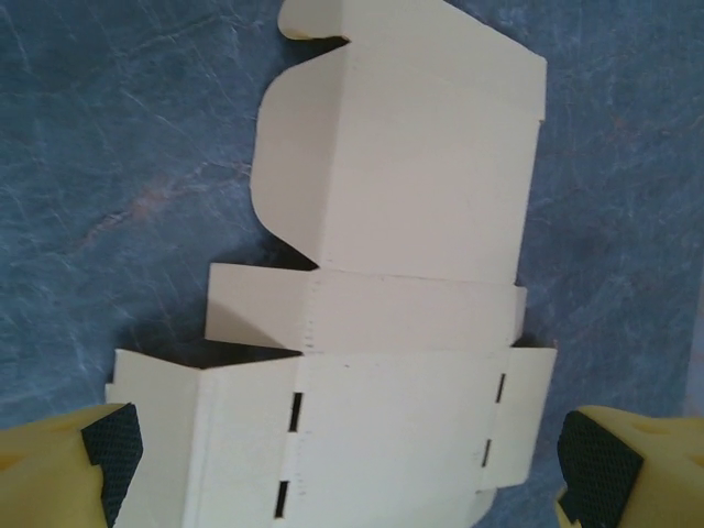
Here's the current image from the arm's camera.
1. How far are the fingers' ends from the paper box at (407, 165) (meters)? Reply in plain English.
The paper box at (407, 165) lies roughly 0.15 meters from the fingertips.
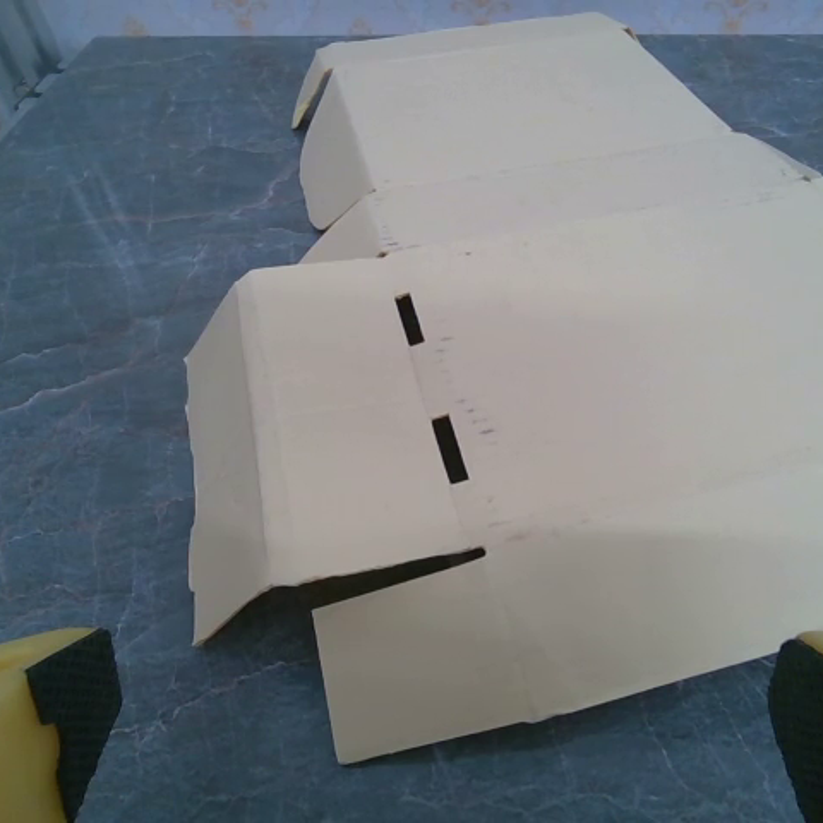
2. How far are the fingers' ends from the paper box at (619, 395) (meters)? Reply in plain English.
The paper box at (619, 395) lies roughly 0.10 meters from the fingertips.
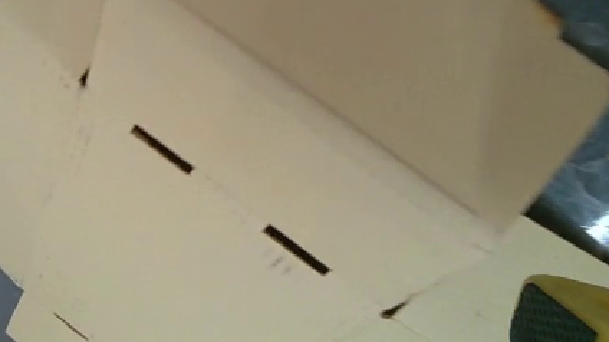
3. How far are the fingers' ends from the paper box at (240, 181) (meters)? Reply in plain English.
The paper box at (240, 181) lies roughly 0.05 meters from the fingertips.
